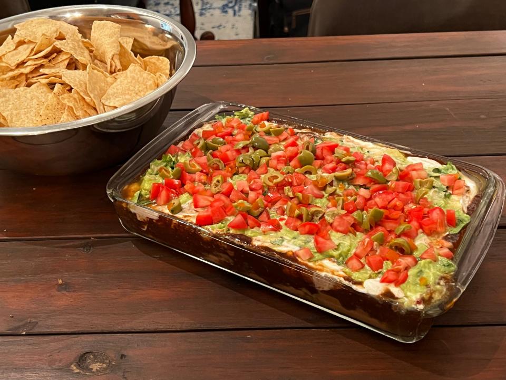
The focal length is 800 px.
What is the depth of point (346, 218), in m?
0.748
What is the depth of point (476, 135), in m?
0.933
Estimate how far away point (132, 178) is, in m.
0.826
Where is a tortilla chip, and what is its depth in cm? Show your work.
Position in the image: (44, 29)
Edges: (16, 30), (77, 28)
Apparent size = √((77 - 16)² + (30 - 28)²) = 61 px
Actual size ≈ 7.0 cm
Depth = focal length × actual size / apparent size = 800 × 7.0 / 61 = 91.8 cm
